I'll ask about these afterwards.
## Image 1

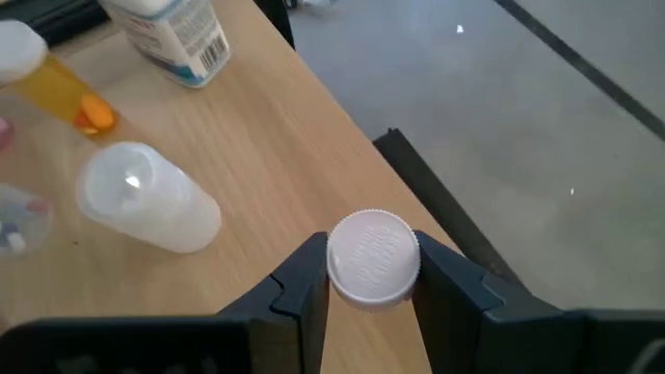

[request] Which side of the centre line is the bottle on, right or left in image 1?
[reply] left
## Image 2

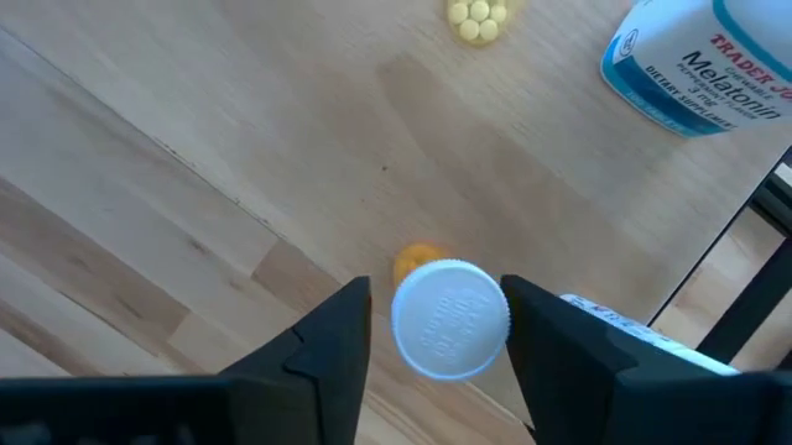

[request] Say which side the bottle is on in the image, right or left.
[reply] right
